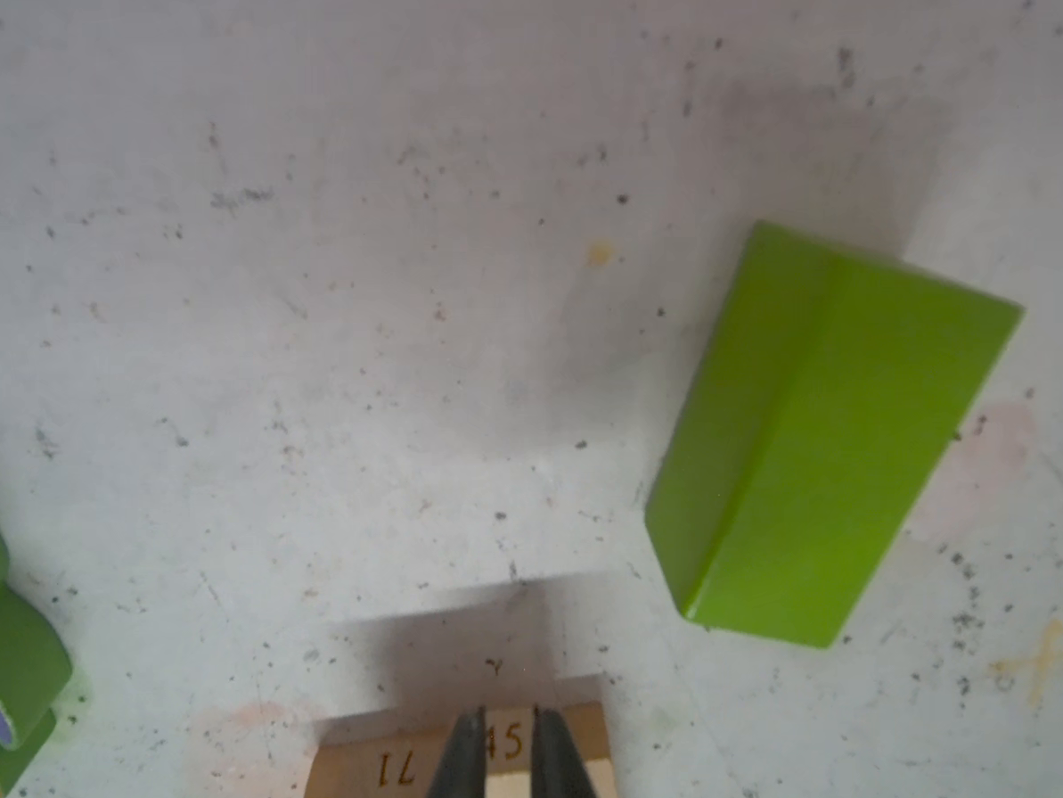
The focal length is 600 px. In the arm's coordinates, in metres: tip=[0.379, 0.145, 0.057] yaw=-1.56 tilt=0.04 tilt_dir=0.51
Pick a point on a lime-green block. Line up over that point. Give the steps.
Lime-green block: pixel (854, 352)
Where the gripper would land: (503, 559)
Error right in the picture ≈ 0.050 m
Error up in the picture ≈ 0.055 m
Picture right, in the arm's axes = (cos(yaw), sin(yaw)) = (cos(-1.56), sin(-1.56)) = (0.011, -1.000)
Picture up, in the arm's axes = (-sin(yaw), cos(yaw)) = (1.000, 0.011)
Move = error right × picture right + error up × picture up = 0.050 × (0.011, -1.000) + 0.055 × (1.000, 0.011) = (0.056, -0.049) m
Target = tip + move = (0.379, 0.145) + (0.056, -0.049) = (0.435, 0.096) m
Length of the move = √(0.056² + (-0.049)²) = 0.074 m
Already lined up (within 0.02 m)? 0.074 ≥ 0.02, so no
